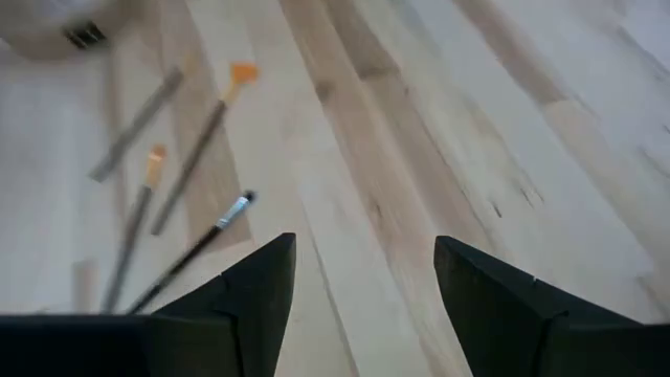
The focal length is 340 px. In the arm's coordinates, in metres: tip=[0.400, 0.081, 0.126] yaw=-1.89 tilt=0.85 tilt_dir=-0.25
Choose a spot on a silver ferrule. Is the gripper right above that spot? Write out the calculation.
Silver ferrule: pixel (241, 204)
Spot straight below the gripper: (365, 311)
Error right in the picture ≈ -0.095 m
Error up in the picture ≈ 0.080 m
Picture right, in the arm's axes = (cos(yaw), sin(yaw)) = (cos(-1.89), sin(-1.89)) = (-0.314, -0.949)
Picture up, in the arm's axes = (-sin(yaw), cos(yaw)) = (0.949, -0.314)
Move = error right × picture right + error up × picture up = -0.095 × (-0.314, -0.949) + 0.080 × (0.949, -0.314) = (0.106, 0.065) m
New position = tip + move = (0.400, 0.081) + (0.106, 0.065) = (0.506, 0.146) m
Length of the move = √(0.106² + 0.065²) = 0.124 m
Lined up (within 0.02 m)? 0.124 ≥ 0.02, so no
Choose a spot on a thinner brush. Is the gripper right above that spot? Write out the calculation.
Thinner brush: pixel (154, 163)
Spot straight below the gripper: (365, 311)
Error right in the picture ≈ -0.175 m
Error up in the picture ≈ 0.119 m
Picture right, in the arm's axes = (cos(yaw), sin(yaw)) = (cos(-1.89), sin(-1.89)) = (-0.314, -0.949)
Picture up, in the arm's axes = (-sin(yaw), cos(yaw)) = (0.949, -0.314)
Move = error right × picture right + error up × picture up = -0.175 × (-0.314, -0.949) + 0.119 × (0.949, -0.314) = (0.168, 0.129) m
New position = tip + move = (0.400, 0.081) + (0.168, 0.129) = (0.568, 0.210) m
Length of the move = √(0.168² + 0.129²) = 0.212 m
Lined up (within 0.02 m)? 0.212 ≥ 0.02, so no
